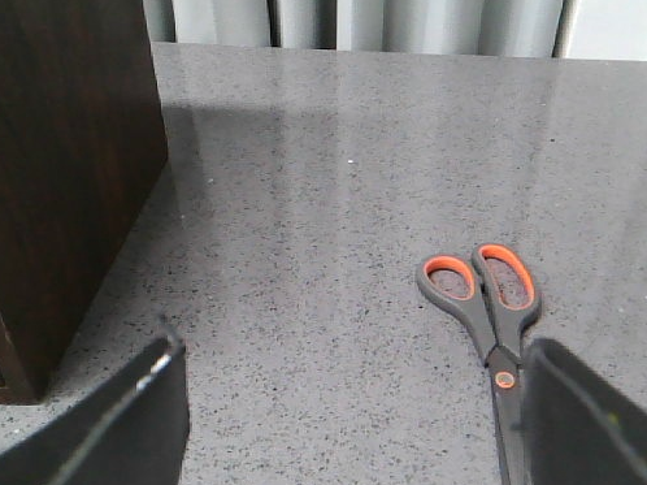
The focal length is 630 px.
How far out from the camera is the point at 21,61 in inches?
12.16

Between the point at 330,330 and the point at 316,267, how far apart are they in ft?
0.195

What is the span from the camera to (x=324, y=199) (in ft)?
1.644

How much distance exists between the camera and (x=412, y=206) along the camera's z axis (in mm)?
492

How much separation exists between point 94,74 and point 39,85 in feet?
0.208

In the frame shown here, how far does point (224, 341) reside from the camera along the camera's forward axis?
38.9cm

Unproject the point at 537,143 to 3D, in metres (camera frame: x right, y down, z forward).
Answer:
(0.194, -0.089, 0.563)

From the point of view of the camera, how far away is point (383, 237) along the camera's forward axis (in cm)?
46.3

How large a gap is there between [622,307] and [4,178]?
361 millimetres

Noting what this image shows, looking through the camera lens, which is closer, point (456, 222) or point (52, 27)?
point (52, 27)

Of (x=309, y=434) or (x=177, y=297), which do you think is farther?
(x=177, y=297)

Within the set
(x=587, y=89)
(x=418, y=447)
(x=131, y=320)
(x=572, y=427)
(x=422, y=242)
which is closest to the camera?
(x=572, y=427)

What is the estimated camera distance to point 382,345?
1.260 ft

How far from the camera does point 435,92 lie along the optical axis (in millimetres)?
643

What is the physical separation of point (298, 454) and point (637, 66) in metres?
0.592

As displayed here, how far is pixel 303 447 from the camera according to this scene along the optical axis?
33.3cm

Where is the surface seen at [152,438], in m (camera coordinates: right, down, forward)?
(-0.023, 0.027, 0.091)

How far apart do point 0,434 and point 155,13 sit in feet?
1.788

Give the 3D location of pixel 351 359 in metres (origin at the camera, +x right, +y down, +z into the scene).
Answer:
(0.017, 0.068, 0.376)

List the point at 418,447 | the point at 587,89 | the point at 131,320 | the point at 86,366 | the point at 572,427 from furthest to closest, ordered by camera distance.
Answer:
the point at 587,89, the point at 131,320, the point at 86,366, the point at 418,447, the point at 572,427

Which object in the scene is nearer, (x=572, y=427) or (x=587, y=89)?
(x=572, y=427)

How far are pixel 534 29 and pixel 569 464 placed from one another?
698mm

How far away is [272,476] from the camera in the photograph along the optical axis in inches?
12.66
